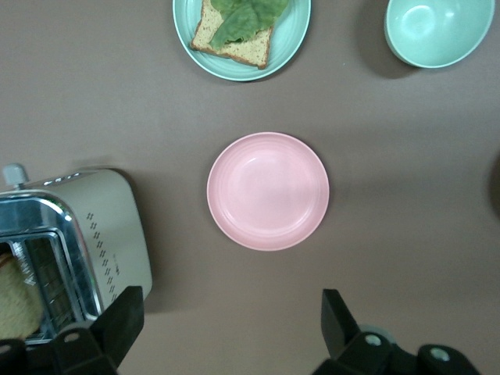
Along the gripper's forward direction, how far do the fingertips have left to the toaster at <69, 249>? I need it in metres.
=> About 0.197 m, forward only.
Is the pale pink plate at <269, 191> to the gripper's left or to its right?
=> Right!
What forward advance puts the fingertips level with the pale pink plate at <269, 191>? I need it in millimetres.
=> About 355 mm.
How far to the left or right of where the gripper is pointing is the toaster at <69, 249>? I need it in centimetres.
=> 21.1 cm left, approximately.
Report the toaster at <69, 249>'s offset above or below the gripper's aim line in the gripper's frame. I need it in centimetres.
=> It's 2.6 cm down in the gripper's frame.
